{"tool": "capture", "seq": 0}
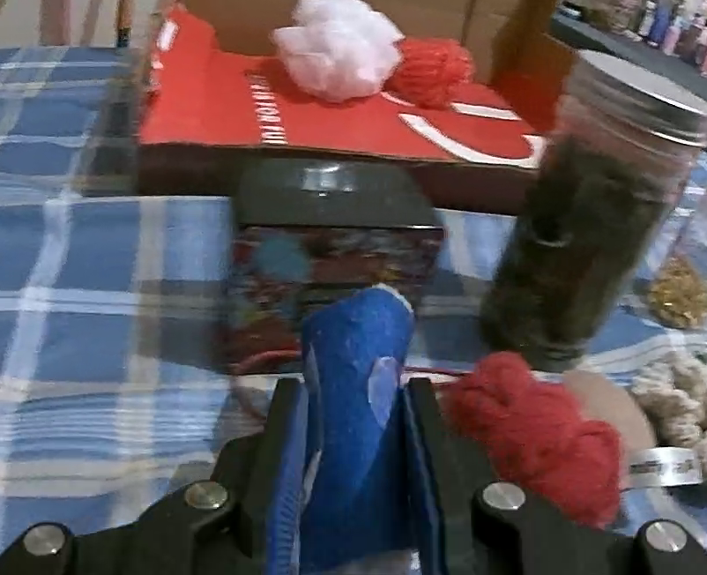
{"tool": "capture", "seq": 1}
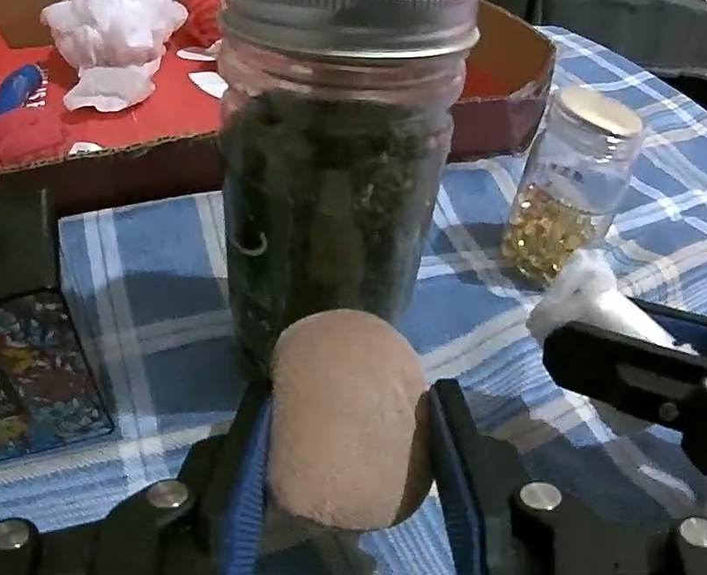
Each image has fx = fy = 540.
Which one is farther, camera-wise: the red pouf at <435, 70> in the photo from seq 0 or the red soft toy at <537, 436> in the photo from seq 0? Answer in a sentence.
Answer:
That's the red pouf.
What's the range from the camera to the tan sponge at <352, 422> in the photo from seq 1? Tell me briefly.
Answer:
Depth: 0.105 m.
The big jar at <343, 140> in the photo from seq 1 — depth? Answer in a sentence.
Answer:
The camera is 0.108 m from the big jar at <343, 140> in the photo from seq 1.
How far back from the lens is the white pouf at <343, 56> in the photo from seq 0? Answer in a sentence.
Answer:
It's 0.369 m away.
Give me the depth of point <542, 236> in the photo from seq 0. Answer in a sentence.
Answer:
Point <542, 236> in the photo from seq 0 sits about 0.197 m away.
